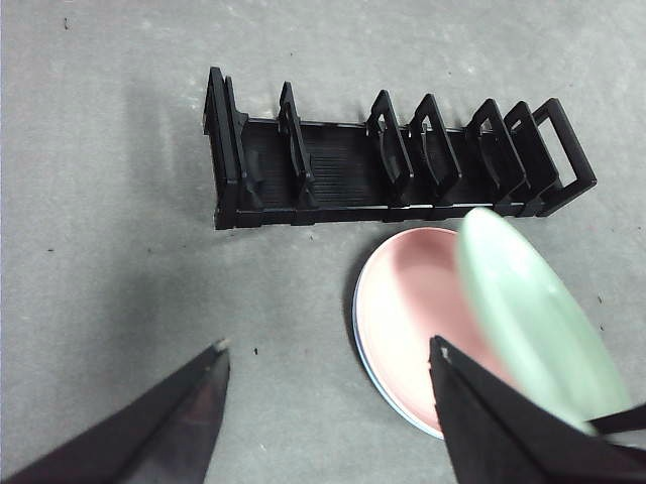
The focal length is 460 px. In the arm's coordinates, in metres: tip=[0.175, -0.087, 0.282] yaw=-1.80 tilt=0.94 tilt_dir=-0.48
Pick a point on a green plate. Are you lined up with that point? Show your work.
Green plate: pixel (539, 332)
Where the gripper would land if lowered vertically: (222, 458)
Gap right in the image ≈ 0.232 m
Gap up in the image ≈ 0.089 m
Image right, in the arm's axes = (cos(yaw), sin(yaw)) = (cos(-1.80), sin(-1.80)) = (-0.227, -0.974)
Image up, in the arm's axes = (-sin(yaw), cos(yaw)) = (0.974, -0.227)
Move = gap right * image right + gap up * image up = 0.232 * (-0.227, -0.974) + 0.089 * (0.974, -0.227) = (0.034, -0.246) m
Goal = tip + move = (0.175, -0.087) + (0.034, -0.246) = (0.209, -0.333) m
Length of the move = sqrt(0.034^2 + (-0.246)^2) = 0.248 m
Lined up (within 0.02 m)? 0.248 >= 0.02, so no
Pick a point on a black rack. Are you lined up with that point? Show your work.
Black rack: pixel (286, 170)
Where the gripper would land if lowered vertically: (222, 458)
Gap right in the image ≈ 0.032 m
Gap up in the image ≈ 0.261 m
Image right, in the arm's axes = (cos(yaw), sin(yaw)) = (cos(-1.80), sin(-1.80)) = (-0.227, -0.974)
Image up, in the arm's axes = (-sin(yaw), cos(yaw)) = (0.974, -0.227)
Move = gap right * image right + gap up * image up = 0.032 * (-0.227, -0.974) + 0.261 * (0.974, -0.227) = (0.247, -0.090) m
Goal = tip + move = (0.175, -0.087) + (0.247, -0.090) = (0.422, -0.177) m
Length of the move = sqrt(0.247^2 + (-0.090)^2) = 0.263 m
Lined up (within 0.02 m)? 0.263 >= 0.02, so no
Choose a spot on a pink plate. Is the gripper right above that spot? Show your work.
Pink plate: pixel (409, 299)
Where the gripper would land if lowered vertically: (222, 458)
Gap right in the image ≈ 0.160 m
Gap up in the image ≈ 0.141 m
Image right, in the arm's axes = (cos(yaw), sin(yaw)) = (cos(-1.80), sin(-1.80)) = (-0.227, -0.974)
Image up, in the arm's axes = (-sin(yaw), cos(yaw)) = (0.974, -0.227)
Move = gap right * image right + gap up * image up = 0.160 * (-0.227, -0.974) + 0.141 * (0.974, -0.227) = (0.101, -0.188) m
Goal = tip + move = (0.175, -0.087) + (0.101, -0.188) = (0.276, -0.275) m
Length of the move = sqrt(0.101^2 + (-0.188)^2) = 0.213 m
Lined up (within 0.02 m)? 0.213 >= 0.02, so no
